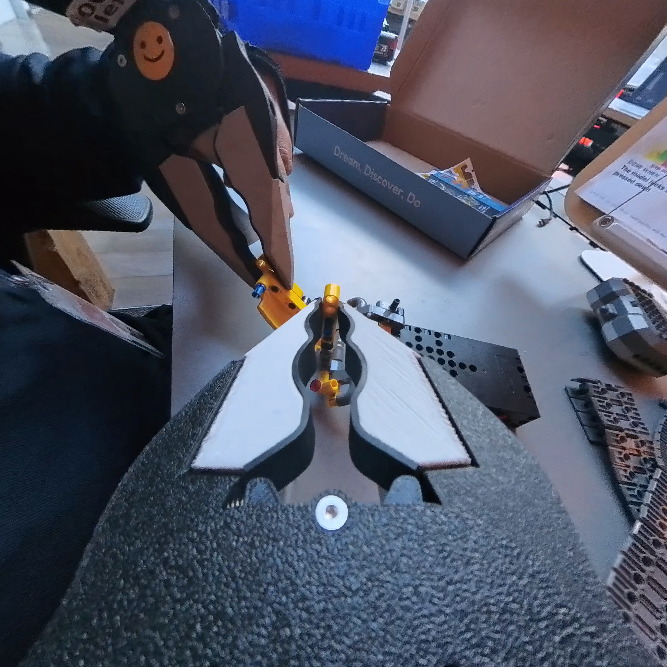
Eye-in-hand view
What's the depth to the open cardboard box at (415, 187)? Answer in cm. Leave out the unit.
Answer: 33.5
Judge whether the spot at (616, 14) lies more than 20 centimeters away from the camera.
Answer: Yes
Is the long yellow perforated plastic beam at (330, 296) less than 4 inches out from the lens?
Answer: No
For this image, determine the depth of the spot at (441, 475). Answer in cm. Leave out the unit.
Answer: 6.2
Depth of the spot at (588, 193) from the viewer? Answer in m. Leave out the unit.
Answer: 0.324
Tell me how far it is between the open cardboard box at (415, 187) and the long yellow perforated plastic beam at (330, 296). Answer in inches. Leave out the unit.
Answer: 10.6
